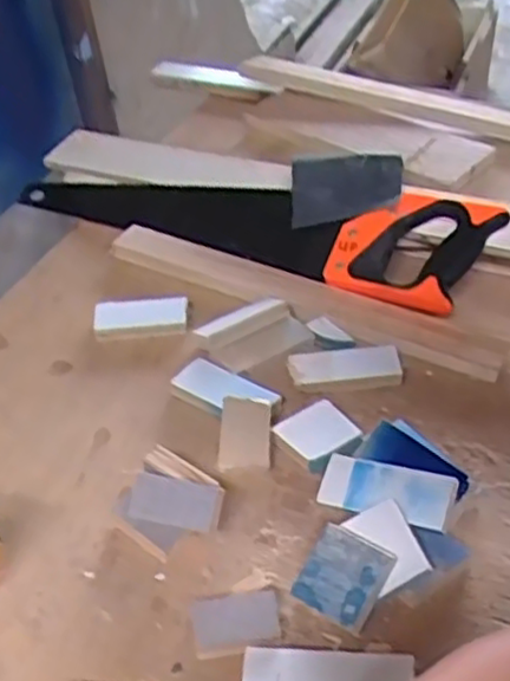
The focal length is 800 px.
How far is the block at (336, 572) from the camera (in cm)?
51.9
